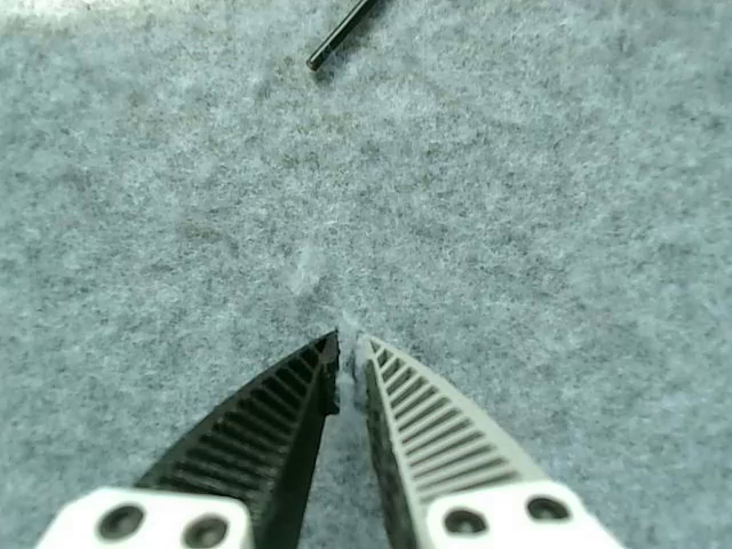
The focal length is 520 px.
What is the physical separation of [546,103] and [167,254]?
0.108m

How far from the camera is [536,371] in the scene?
5.21 inches

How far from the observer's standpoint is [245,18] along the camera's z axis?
0.140 metres

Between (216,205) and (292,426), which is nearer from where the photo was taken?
(292,426)

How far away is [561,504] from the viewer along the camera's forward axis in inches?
2.93

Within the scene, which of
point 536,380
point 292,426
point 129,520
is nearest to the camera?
point 129,520

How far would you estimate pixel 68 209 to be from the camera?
5.52 inches

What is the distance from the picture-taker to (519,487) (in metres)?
0.077

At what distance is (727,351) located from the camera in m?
0.131

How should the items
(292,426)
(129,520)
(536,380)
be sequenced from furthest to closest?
(536,380), (292,426), (129,520)

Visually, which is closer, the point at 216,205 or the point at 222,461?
the point at 222,461

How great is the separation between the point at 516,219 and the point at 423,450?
6.9 centimetres

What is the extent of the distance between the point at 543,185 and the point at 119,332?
0.118 meters

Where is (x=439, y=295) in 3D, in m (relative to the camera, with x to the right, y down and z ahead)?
(0.019, 0.005, 0.135)

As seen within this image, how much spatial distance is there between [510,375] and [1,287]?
0.138 m

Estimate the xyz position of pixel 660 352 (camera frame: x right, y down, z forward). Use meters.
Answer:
(0.074, 0.020, 0.131)

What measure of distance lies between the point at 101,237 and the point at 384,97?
0.278ft

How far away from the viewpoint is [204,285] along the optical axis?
138mm

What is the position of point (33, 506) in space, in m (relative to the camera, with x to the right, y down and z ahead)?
(-0.088, 0.061, 0.137)

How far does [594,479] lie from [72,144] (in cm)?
16.3

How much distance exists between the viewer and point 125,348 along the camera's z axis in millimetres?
138

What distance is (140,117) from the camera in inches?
5.53

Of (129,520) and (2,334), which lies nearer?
(129,520)
